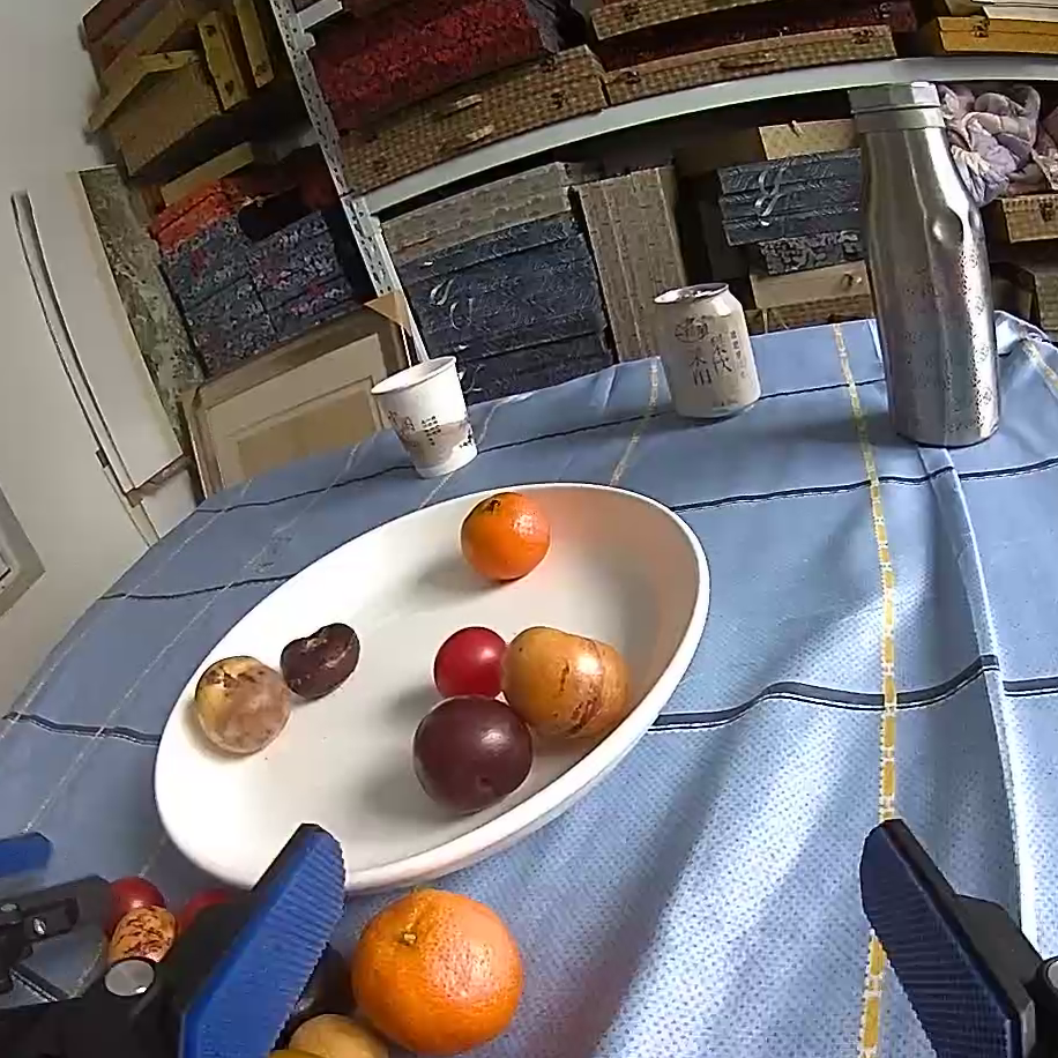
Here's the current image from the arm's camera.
How wide should I open the fingers to get around the russet pear (inches)? Digits only. 1.6
Of the paper cup and the tall steel flask, which sits deeper in the scene? paper cup
I want the one farther from the camera, the white plate or the small orange. small orange
Give your best guess for how wide the small orange is. Answer in inches. Digits only. 1.8
What depth would a depth sensor at the camera report for the speckled tan fruit (inches)? Digits only. 11.1
Of the cherry tomato and the purple plum, which sits deeper in the scene? cherry tomato
